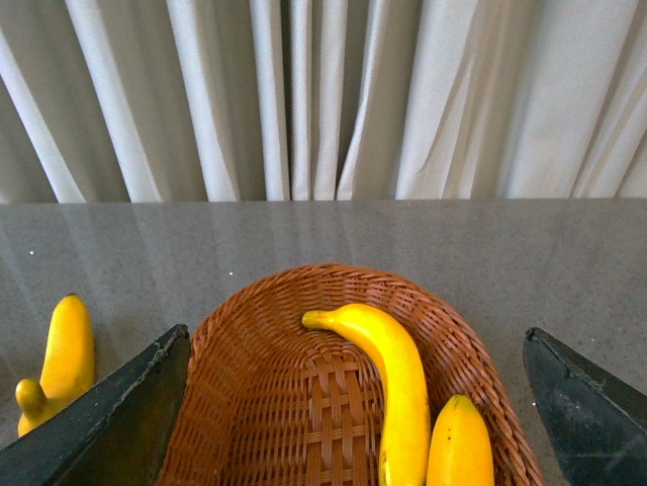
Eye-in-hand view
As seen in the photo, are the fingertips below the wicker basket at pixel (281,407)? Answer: no
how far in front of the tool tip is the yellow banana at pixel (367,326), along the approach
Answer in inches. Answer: 7.5
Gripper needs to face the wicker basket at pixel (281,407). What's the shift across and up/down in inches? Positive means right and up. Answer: (-1.7, -8.0)
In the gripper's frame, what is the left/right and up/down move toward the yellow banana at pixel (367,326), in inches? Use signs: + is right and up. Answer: (1.1, -6.4)
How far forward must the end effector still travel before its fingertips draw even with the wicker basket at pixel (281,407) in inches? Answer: 5.5
